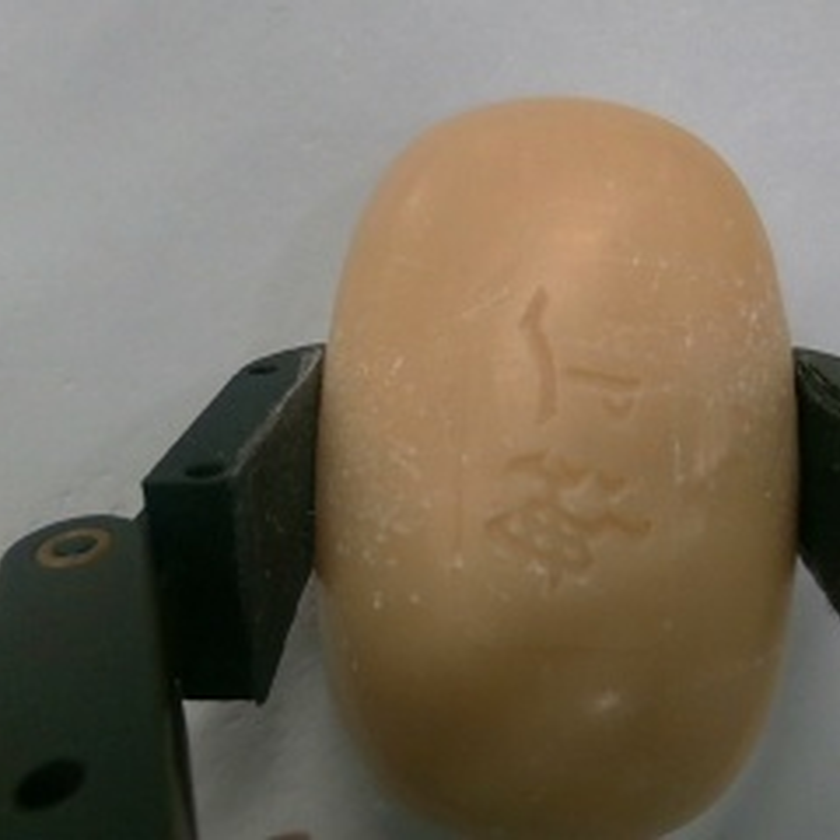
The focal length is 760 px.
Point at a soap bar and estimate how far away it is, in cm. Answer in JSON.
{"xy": [558, 428], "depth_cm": 8.1}
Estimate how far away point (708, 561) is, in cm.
8.3
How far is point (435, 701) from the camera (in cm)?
8.0
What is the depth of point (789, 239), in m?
0.12
